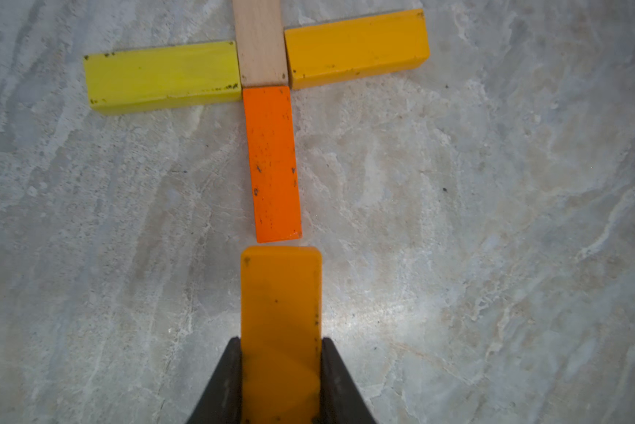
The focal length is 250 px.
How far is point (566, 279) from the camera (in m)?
0.184
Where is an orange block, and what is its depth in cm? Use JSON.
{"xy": [265, 101], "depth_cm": 15.0}
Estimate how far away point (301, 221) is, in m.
0.168
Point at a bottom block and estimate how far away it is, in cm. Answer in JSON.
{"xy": [280, 272], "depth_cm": 8.4}
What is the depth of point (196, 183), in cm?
16.2
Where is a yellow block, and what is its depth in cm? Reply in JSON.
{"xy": [368, 46], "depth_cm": 15.4}
